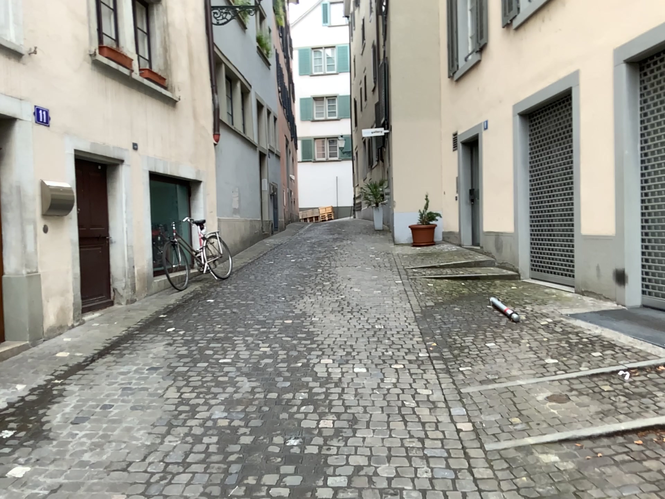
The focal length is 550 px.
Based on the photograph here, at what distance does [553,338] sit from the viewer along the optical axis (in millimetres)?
4625

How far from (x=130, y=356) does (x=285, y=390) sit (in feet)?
5.24

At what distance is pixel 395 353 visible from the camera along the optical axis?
453 centimetres

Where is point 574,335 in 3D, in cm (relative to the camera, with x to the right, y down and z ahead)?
(208, 72, 464)

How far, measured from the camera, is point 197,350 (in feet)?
15.5

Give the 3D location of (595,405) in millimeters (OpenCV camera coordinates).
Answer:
(1600, 929, 3293)

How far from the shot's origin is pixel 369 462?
281 centimetres

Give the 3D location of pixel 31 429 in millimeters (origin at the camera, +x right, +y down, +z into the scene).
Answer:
(-1727, 1045, 3219)

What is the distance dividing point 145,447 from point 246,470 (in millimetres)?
629

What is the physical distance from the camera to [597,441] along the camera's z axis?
114 inches

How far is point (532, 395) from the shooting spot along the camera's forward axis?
11.5 ft

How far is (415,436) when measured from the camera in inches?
121

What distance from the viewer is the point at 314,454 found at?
290 centimetres

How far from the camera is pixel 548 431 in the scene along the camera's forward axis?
3033 mm

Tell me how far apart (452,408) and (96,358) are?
292cm
